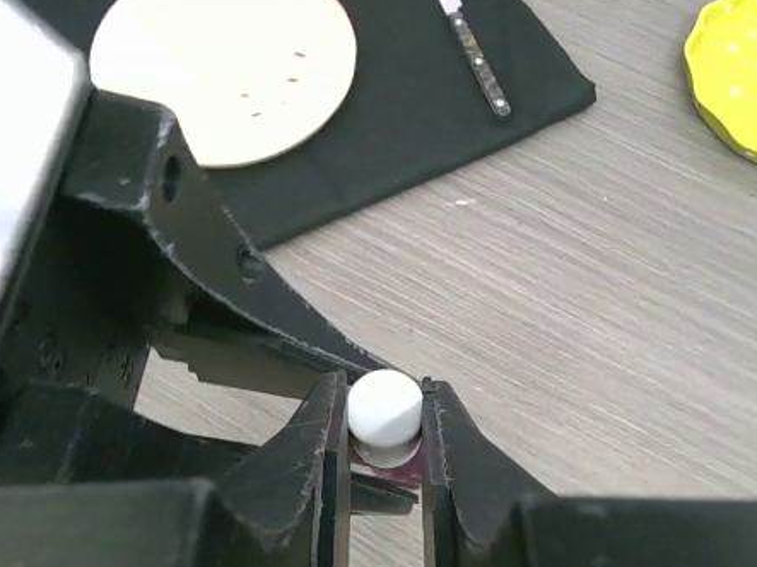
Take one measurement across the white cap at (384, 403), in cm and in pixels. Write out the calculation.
Physical size: about 2.0 cm
Opposite edges: (384, 369), (384, 467)
Apparent size = 467 - 369 = 98 px
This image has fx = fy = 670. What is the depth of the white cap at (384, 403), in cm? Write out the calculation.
Distance from the camera = focal length * physical size / apparent size = 670 * 2.0 / 98 = 13.7 cm
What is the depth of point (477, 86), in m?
0.54
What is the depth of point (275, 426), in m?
0.44
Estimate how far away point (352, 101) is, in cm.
52.6
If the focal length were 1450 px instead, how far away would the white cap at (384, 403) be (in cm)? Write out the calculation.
Distance from the camera = focal length * physical size / apparent size = 1450 * 2.0 / 98 = 29.6 cm
